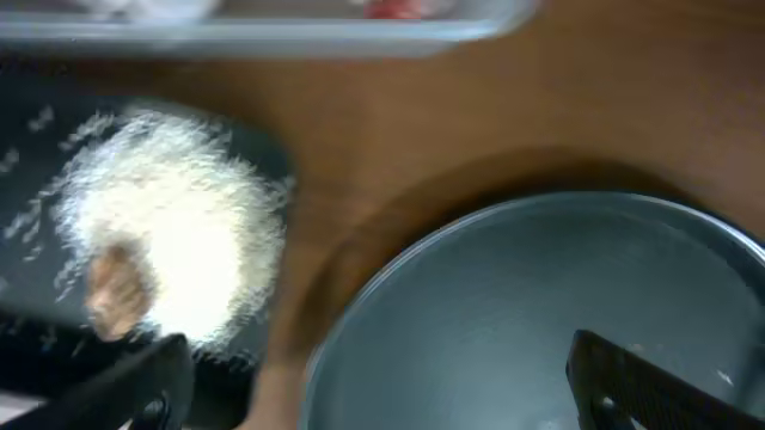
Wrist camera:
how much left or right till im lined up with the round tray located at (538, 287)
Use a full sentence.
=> The side-to-side move that centers the gripper on the round tray located at (538, 287) is 0.101 m right.
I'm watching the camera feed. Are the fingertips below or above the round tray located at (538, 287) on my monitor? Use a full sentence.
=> In the picture, the fingertips are below the round tray located at (538, 287).
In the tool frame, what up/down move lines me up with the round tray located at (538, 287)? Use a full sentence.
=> In gripper coordinates, the vertical correction needed to align with the round tray located at (538, 287) is 0.081 m down.
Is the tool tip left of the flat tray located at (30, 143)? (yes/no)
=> No
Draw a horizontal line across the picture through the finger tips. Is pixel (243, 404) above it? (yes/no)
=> No.
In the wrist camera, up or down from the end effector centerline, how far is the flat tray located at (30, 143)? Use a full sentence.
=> Viewed through the wrist-mounted camera, the flat tray located at (30, 143) is displaced vertically from the gripper's boresight by 0.010 m up.
